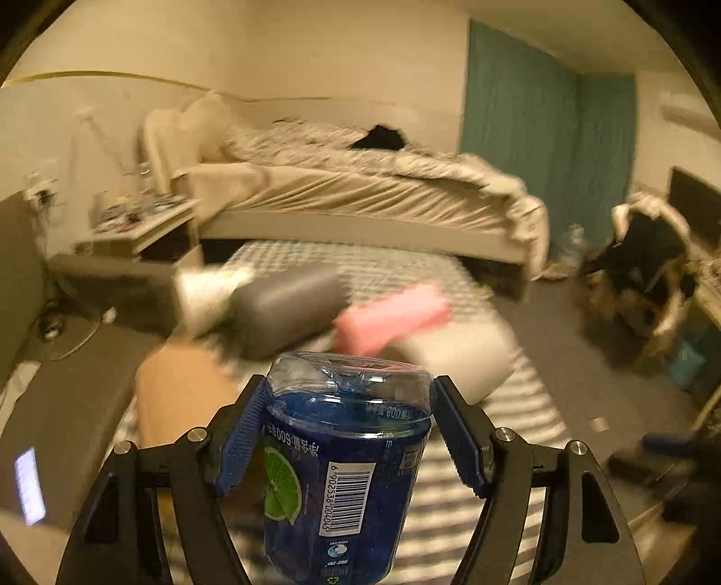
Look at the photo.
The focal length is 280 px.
The depth of point <271, 78> is 6.1 ft.
The depth of point <584, 304> is 4.9 ft.
The depth of point <306, 98> is 6.5 ft.
The depth of point <226, 152> is 4.1 ft.
The depth of point <482, 272> is 5.0 ft.
The depth of point <578, 319> is 4.4 ft.
Of point <365, 98> and the cup at pixel <343, 459>, the camera is farther from point <365, 98>.
Measured in 3D, the distance from the cup at pixel <343, 459> to point <271, 78> is 9.6 ft.
